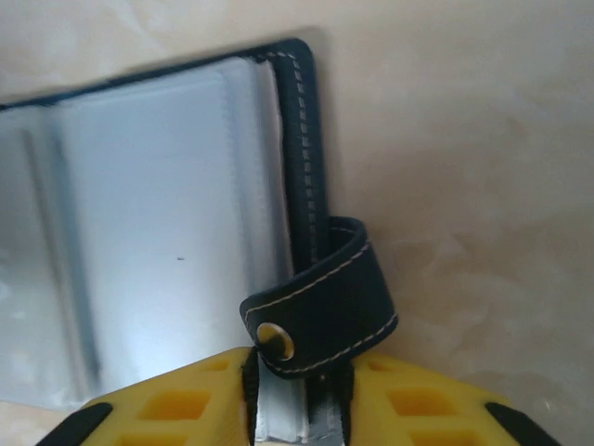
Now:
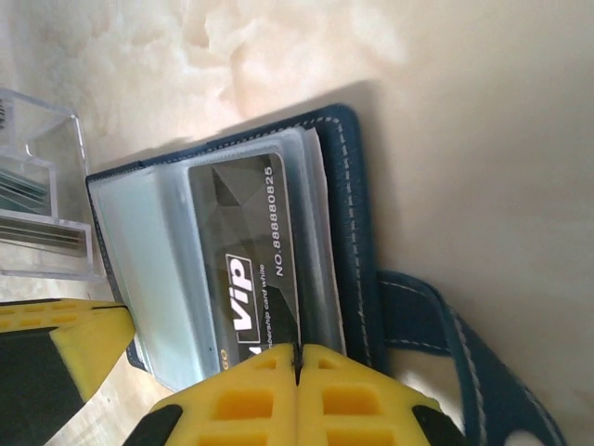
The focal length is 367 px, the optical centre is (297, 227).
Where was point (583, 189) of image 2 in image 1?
[467, 49]
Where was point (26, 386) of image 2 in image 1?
out of view
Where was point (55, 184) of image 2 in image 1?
out of view
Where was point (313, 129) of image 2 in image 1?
moved
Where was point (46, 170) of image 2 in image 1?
out of view
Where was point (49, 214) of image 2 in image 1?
out of view
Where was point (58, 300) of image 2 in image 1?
out of view
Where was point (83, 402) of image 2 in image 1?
out of view
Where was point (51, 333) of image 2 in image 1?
out of view
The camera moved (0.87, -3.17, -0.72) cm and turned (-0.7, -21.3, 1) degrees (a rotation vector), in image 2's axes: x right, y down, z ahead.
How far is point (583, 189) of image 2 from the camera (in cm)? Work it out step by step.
Same point in image 1: (467, 49)
Lens distortion: small
Corrected for the turn = (467, 49) rotated by (0.7, 21.3, -1) degrees = (677, -18)
Parallax in y = -18 - 189 = -207 px
Pixels from centre = -18 - 227 = -245 px
Depth = (focal length · move down - pixels from centre · move ahead) / parallax = (367 · (-3.17) - (-245) · (-0.72)) / (-207) = (-1163.39 - 176.4) / (-207) = -1339.79 / (-207) = 6.5 cm
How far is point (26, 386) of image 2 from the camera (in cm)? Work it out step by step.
Same point in image 1: out of view, so can't triangulate
Depth by eye ≈ 14.0 cm
